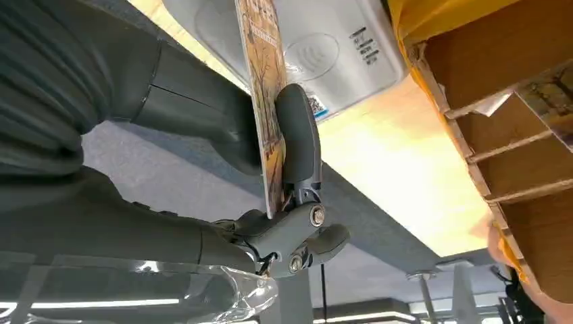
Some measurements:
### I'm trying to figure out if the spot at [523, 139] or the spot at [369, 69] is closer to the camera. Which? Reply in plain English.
Comparing the spot at [523, 139] with the spot at [369, 69], the nearer to the camera is the spot at [523, 139].

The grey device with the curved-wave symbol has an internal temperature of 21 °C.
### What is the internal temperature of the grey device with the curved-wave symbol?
Its internal temperature is 21 °C.

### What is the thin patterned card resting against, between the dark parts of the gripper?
The card is held against the gripper's dark rounded finger pad.

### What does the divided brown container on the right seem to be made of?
Cardboard or wood

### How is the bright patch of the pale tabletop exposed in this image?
Overexposed, almost washed out

